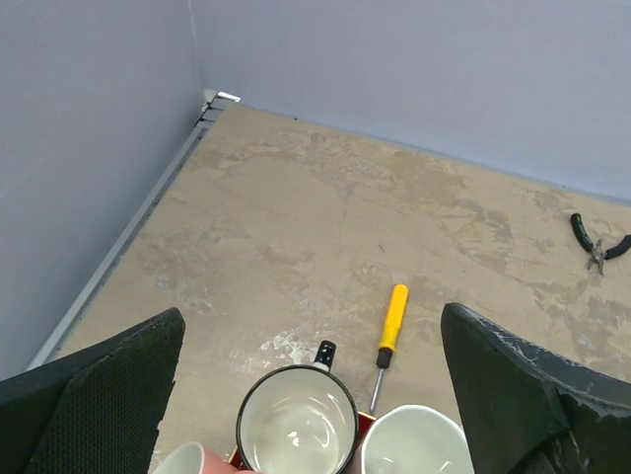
**distance from camera to pixel (x=291, y=330)? Use cm. Round it.**
45 cm

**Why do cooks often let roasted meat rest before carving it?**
Resting helps the meat hold on to its juices when it is cut.

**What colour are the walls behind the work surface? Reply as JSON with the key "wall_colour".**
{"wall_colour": "pale bluish grey"}

**camera to the white-rimmed cup seen at (x=414, y=441) distance pls
Use cm. Round it.**
31 cm

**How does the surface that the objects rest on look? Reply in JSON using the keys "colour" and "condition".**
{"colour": "tan", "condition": "worn and stained"}

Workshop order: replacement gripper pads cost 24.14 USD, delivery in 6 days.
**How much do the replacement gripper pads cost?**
The replacement gripper pads cost 24.14 USD.

**Say which is nearer to the lens: the spot seen at (x=297, y=423) or the yellow screwdriver seen at (x=392, y=320).**
the spot seen at (x=297, y=423)

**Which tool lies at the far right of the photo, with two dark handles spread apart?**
A pair of pliers

